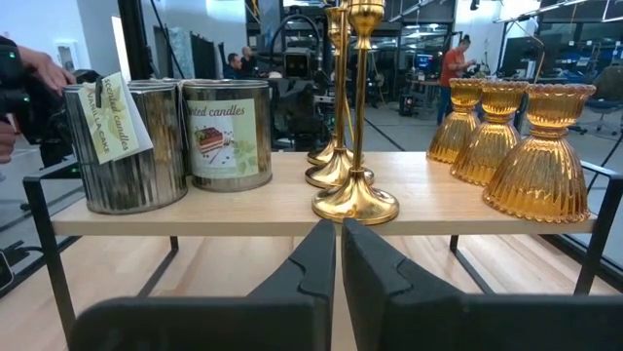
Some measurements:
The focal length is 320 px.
Query: Suppose the photo fades out column by column, beginning on the left. Is the amber bell-shaped candle stick holder at pixel (535, 190) gone before the middle of the picture?
Result: no
Query: To centre the amber bell-shaped candle stick holder at pixel (535, 190), which direction would be counterproductive to pan, left or right?
Result: left
